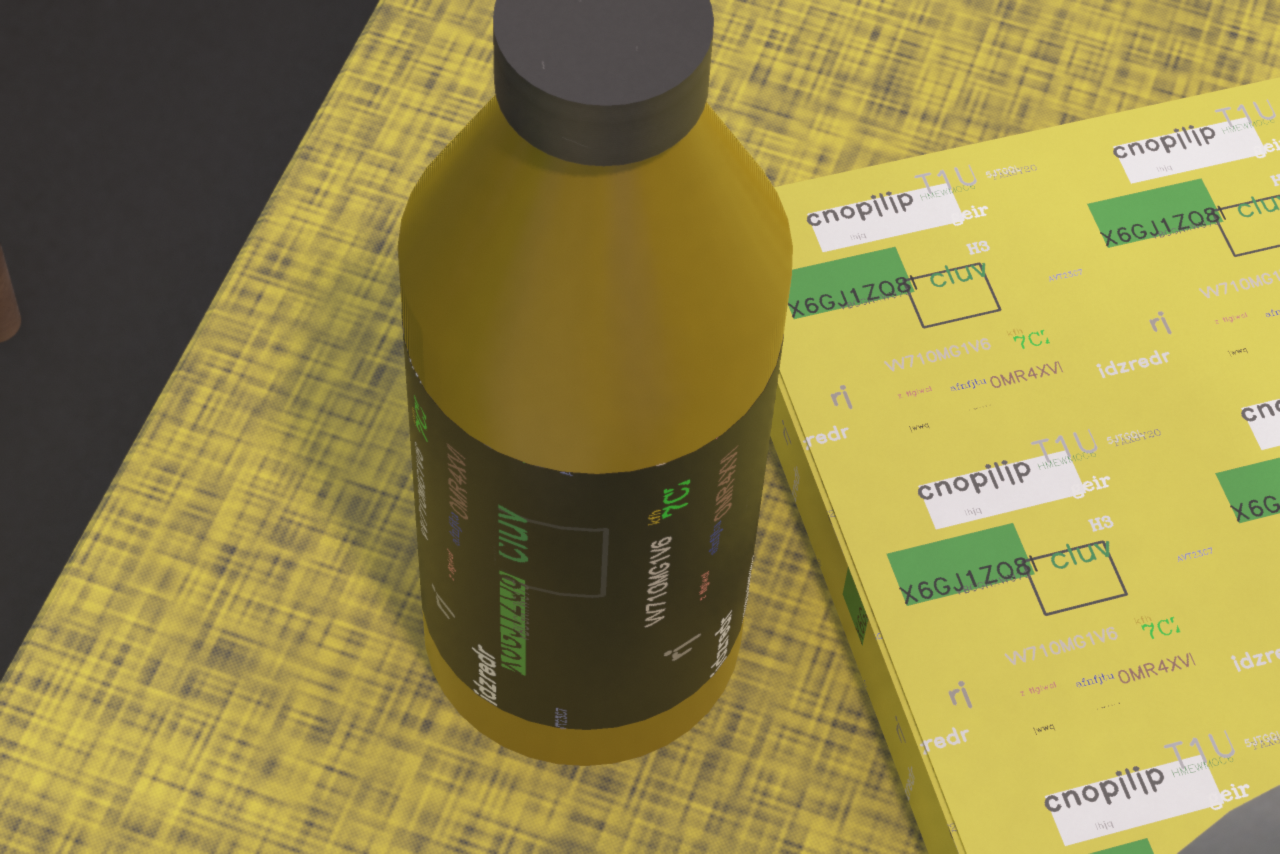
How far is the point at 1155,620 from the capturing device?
495 millimetres

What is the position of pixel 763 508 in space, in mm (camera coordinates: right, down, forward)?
(24, 16, 528)

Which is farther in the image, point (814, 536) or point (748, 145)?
point (748, 145)

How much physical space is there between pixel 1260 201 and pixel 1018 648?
117mm

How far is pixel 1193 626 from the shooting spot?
0.494 meters

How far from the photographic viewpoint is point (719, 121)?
0.398m

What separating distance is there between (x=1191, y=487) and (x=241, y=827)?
0.186 meters

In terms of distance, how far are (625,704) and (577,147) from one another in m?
0.139

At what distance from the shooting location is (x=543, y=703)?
1.567ft

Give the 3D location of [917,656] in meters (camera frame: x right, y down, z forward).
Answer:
(0.050, 0.041, 0.489)

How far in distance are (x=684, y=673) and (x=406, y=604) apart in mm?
63

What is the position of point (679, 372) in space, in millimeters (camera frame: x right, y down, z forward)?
(6, -8, 397)

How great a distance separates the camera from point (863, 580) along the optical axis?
19.56 inches

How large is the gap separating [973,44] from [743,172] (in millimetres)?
206

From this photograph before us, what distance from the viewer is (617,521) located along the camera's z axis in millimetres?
424

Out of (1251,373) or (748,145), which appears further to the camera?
(748,145)

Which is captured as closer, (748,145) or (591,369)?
(591,369)

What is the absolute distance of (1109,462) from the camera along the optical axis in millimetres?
512

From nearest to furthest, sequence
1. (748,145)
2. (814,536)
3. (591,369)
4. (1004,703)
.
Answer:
(591,369), (1004,703), (814,536), (748,145)

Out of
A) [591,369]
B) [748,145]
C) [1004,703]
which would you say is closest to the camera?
[591,369]

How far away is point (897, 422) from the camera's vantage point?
0.516m

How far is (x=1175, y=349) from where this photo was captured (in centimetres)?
52.7

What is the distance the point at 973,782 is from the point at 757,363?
0.106 metres
